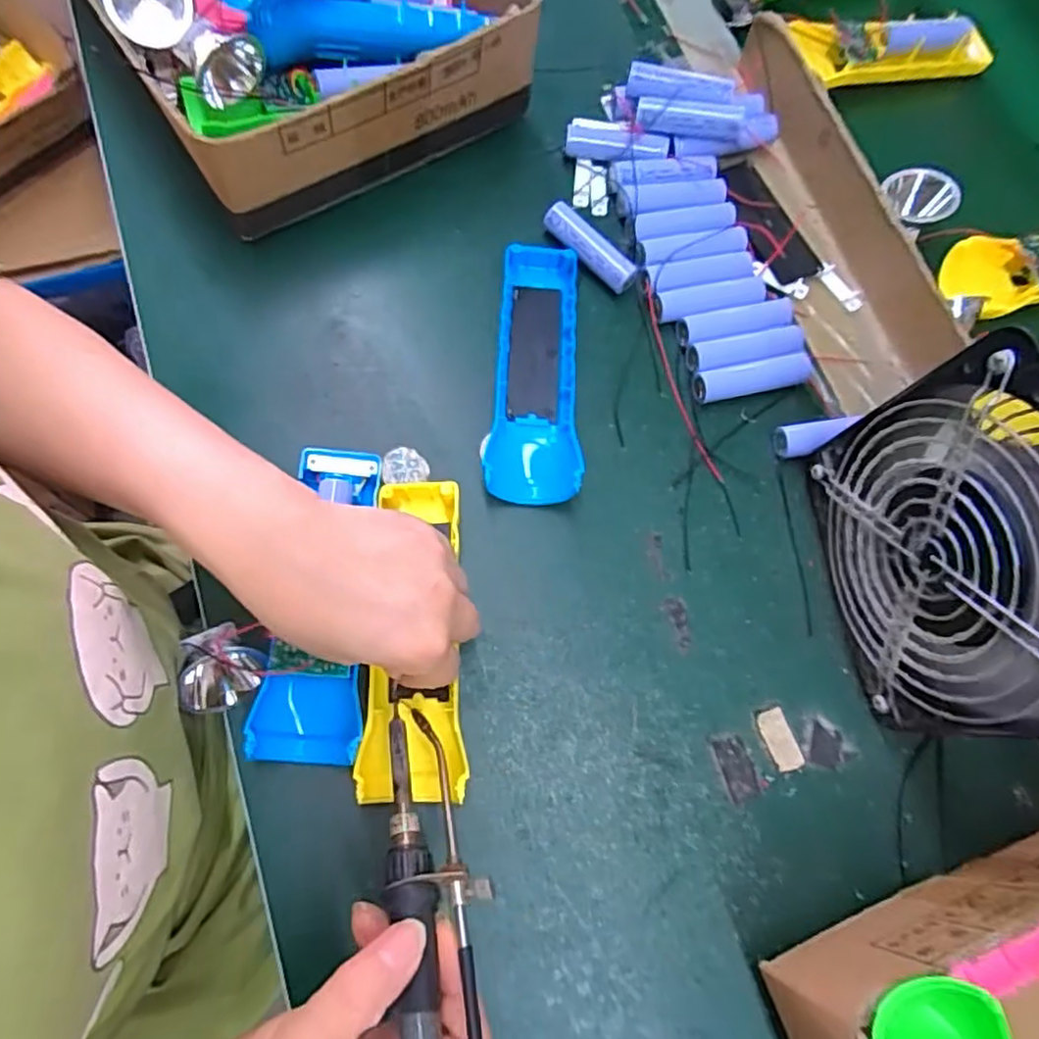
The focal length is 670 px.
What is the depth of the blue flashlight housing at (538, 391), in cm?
38.0
